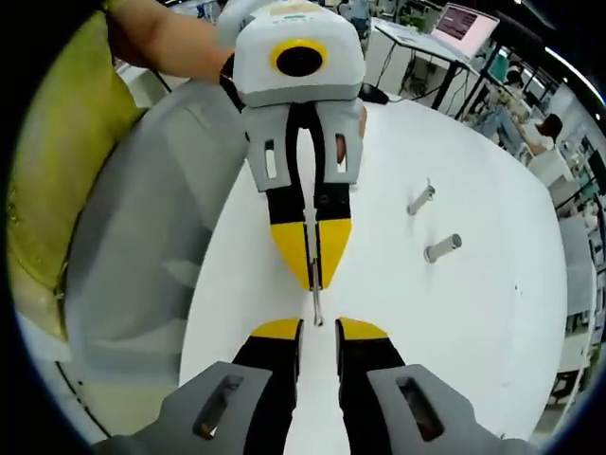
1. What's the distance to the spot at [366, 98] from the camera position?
38.7 cm
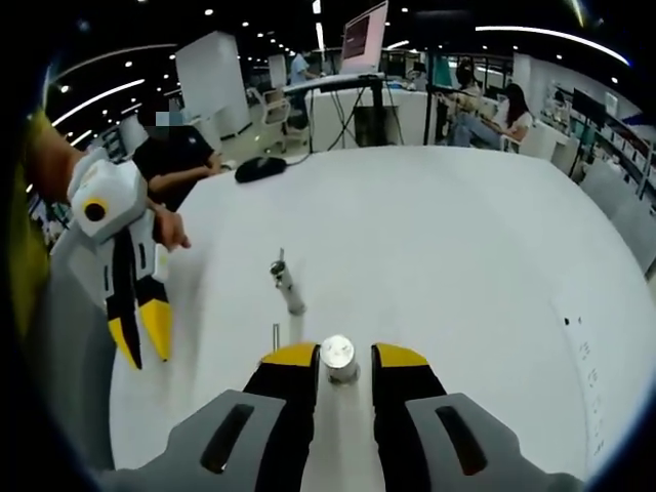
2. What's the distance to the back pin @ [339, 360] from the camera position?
10.2 cm
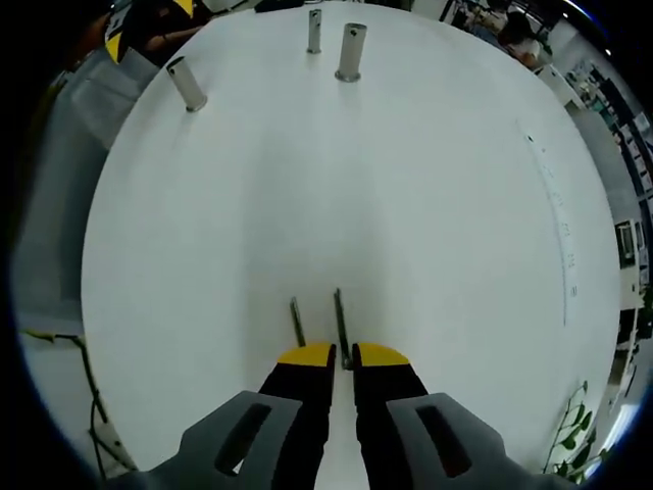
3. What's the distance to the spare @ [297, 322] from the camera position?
12.3 cm
